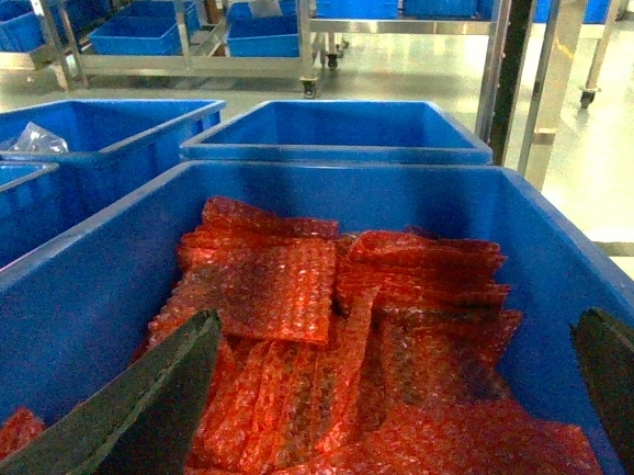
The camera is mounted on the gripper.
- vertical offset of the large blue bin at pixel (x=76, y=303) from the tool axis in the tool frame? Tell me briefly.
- The gripper should go 11.6cm down.
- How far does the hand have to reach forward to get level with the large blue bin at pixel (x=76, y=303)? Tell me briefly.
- Something like 13.8cm.
